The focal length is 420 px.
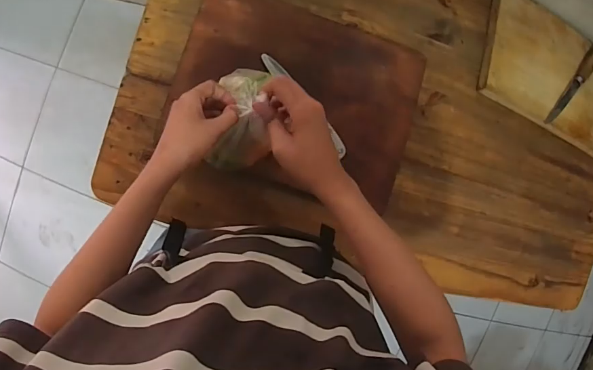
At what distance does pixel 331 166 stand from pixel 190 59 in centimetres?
33.0

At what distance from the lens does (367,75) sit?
0.691 metres

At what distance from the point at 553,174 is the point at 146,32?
2.895 ft

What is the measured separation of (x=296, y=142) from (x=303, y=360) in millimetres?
229

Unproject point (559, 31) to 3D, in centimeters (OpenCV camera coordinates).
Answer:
(58.8, -29.4, 73.0)

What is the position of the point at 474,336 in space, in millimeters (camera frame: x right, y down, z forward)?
(830, 700, 1698)

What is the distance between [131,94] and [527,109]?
0.744m

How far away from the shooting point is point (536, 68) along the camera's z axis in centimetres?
72.2

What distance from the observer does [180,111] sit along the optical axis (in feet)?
1.471

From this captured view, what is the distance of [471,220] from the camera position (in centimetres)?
76.3

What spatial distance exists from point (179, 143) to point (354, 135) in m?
0.348

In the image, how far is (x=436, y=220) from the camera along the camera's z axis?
2.454 ft

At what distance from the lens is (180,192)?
0.672 meters

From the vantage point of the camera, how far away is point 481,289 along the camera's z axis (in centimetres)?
78.4

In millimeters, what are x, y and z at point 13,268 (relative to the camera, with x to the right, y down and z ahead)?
(-1080, 372, 1351)

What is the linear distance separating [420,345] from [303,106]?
287 mm

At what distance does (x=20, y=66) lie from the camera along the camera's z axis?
1330 mm

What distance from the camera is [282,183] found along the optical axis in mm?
679
